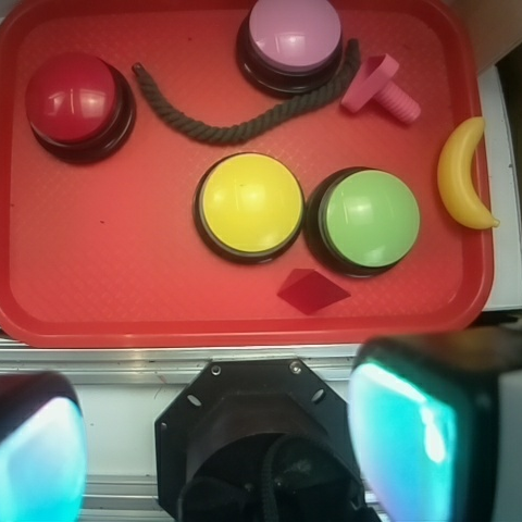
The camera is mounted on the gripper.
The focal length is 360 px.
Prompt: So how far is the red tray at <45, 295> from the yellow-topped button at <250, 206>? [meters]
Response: 0.182m

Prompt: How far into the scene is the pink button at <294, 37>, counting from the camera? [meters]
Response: 0.260m

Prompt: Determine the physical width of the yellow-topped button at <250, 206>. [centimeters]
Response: 7.6cm

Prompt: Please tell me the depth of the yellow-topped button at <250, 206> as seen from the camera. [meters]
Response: 0.262m

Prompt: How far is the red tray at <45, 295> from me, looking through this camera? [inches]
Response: 11.5in

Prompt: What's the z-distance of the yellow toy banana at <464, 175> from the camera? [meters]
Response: 0.265m

